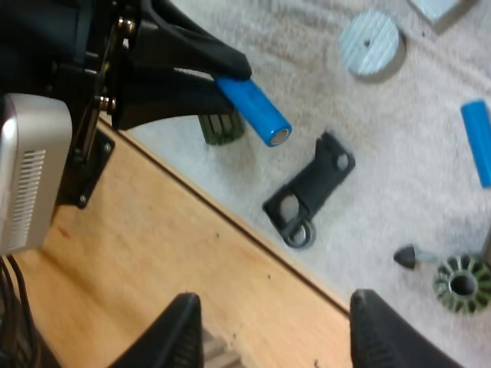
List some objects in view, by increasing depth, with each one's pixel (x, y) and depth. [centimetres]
green gear: [462, 284]; 33.0 cm
black cone-tipped part: [406, 257]; 37.0 cm
gray round disc: [372, 46]; 38.0 cm
black plastic bracket: [331, 164]; 40.8 cm
green gear: [217, 129]; 43.9 cm
black plastic bracket: [80, 177]; 54.9 cm

